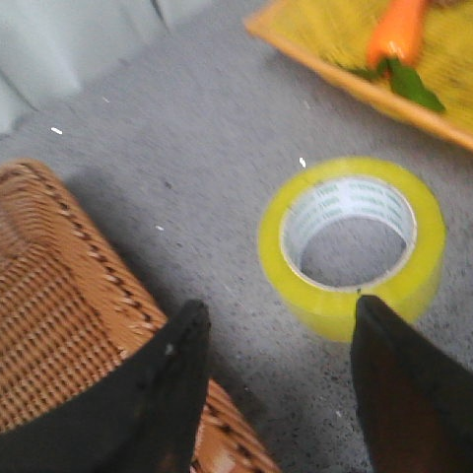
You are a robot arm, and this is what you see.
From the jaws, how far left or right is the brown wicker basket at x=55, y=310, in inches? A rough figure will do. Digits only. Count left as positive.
6

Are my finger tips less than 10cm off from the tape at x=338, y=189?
no

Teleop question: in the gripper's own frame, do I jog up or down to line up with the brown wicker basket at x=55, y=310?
down

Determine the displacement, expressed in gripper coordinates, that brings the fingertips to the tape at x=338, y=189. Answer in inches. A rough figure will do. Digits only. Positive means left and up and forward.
[-2, -1, 8]

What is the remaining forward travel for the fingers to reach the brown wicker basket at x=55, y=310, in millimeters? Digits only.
203

